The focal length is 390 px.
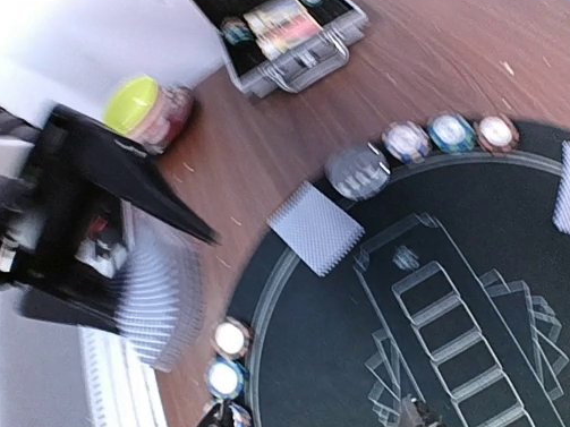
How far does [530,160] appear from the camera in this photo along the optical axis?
0.998 feet

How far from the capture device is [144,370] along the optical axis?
413mm

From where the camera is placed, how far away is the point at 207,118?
570 mm

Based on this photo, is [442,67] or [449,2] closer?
[442,67]

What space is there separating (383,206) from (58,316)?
0.29 meters

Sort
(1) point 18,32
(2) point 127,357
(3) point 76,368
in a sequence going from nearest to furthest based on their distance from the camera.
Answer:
1. (2) point 127,357
2. (3) point 76,368
3. (1) point 18,32

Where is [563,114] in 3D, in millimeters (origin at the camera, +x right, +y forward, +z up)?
(278, 307, 101)

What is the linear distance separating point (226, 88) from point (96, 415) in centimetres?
50.8

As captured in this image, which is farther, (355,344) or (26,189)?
(355,344)

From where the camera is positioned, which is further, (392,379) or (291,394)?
(291,394)

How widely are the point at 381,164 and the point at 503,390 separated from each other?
23.9 centimetres

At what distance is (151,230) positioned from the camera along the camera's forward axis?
0.582 ft

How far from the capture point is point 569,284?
0.24 meters

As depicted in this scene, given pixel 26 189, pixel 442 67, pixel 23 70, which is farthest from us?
pixel 23 70

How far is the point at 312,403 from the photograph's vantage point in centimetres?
30.5

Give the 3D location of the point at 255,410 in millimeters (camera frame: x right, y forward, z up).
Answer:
(-30, 324, -182)

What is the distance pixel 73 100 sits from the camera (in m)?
0.65

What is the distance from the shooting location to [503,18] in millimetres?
395

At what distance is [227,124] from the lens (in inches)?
21.19

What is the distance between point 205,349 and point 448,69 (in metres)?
0.41

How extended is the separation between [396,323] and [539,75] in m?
0.31

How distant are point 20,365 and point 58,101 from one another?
49.2 cm

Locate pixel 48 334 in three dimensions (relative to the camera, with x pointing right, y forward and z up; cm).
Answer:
(-39.5, 53.5, -19.8)
